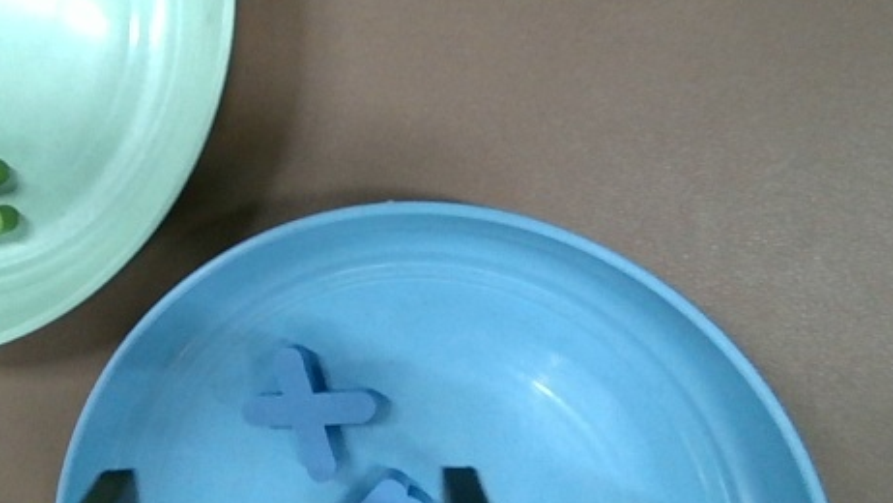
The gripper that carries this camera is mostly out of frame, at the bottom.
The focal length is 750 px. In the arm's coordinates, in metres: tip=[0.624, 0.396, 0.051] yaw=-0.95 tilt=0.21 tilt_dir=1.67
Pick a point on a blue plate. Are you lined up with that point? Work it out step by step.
Blue plate: pixel (530, 356)
Where the gripper would land: (326, 439)
Offset right in the image ≈ 0.055 m
Offset up in the image ≈ 0.022 m
Image right, in the arm's axes = (cos(yaw), sin(yaw)) = (cos(-0.95), sin(-0.95)) = (0.582, -0.813)
Image up, in the arm's axes = (-sin(yaw), cos(yaw)) = (0.813, 0.582)
Move = offset right × image right + offset up × image up = 0.055 × (0.582, -0.813) + 0.022 × (0.813, 0.582) = (0.050, -0.032) m
Target = tip + move = (0.624, 0.396) + (0.050, -0.032) = (0.674, 0.364) m
Distance to move = √(0.050² + (-0.032)²) = 0.059 m
Lined up (within 0.02 m)? 0.059 ≥ 0.02, so no
